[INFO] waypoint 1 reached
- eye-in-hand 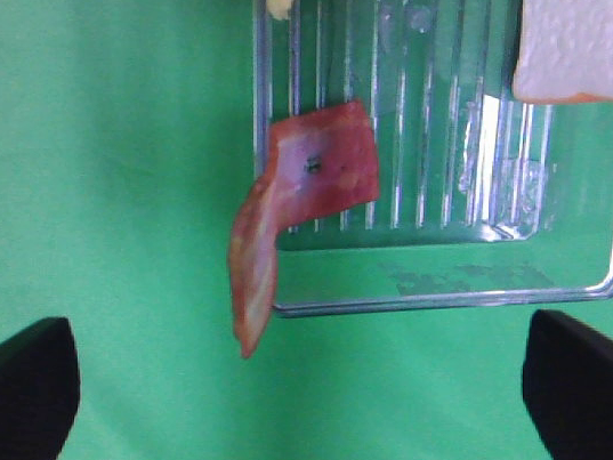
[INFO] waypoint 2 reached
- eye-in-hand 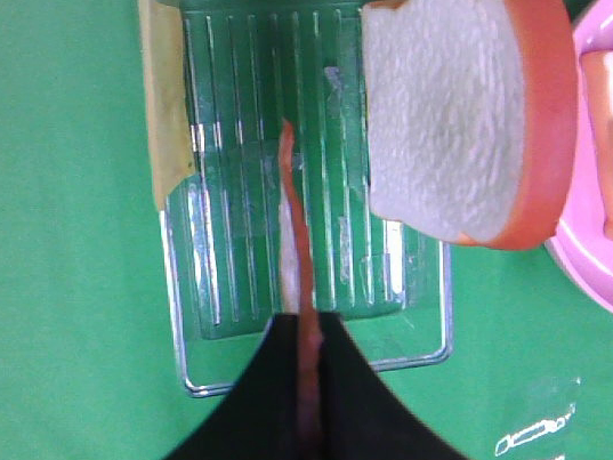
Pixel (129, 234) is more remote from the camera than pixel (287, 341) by 19.3 centimetres.
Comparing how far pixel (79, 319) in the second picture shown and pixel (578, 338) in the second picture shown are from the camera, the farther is pixel (578, 338) in the second picture shown.
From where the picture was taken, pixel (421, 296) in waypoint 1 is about 20.3 centimetres away.
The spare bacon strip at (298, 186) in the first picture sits 22.8 centimetres from the camera.
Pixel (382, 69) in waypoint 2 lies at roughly 26.3 centimetres from the camera.
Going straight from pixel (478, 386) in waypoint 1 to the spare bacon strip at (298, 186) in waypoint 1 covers 13.2 centimetres.
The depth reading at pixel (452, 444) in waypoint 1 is 27.8 centimetres.
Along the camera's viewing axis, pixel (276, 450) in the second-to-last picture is 26.4 centimetres out.
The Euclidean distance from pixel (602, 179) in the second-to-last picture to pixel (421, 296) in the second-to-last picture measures 11.3 centimetres.
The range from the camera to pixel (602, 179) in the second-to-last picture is 25.3 centimetres.
